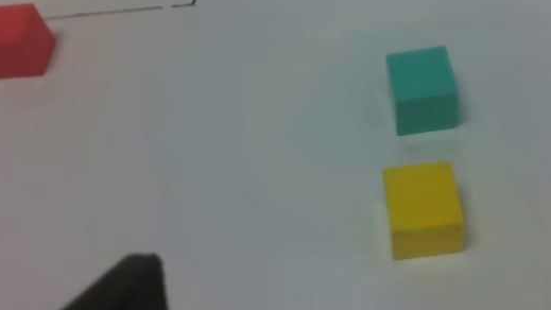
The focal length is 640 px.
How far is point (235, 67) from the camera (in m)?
0.454
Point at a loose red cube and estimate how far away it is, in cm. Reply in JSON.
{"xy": [22, 40], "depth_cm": 44.1}
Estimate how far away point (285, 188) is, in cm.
39.2
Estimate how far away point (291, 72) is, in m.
0.446
